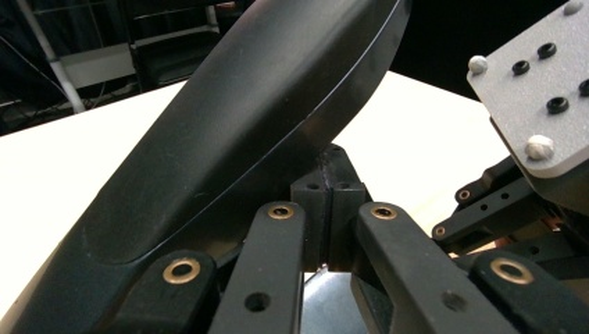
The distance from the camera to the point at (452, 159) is 30 centimetres.
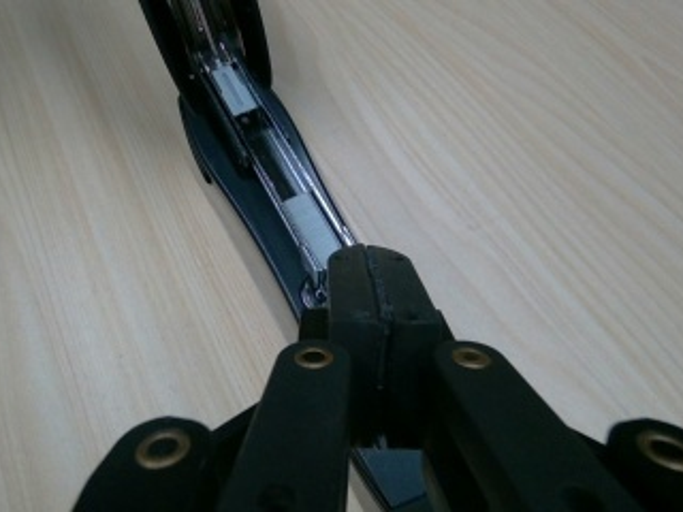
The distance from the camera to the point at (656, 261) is 22 centimetres.
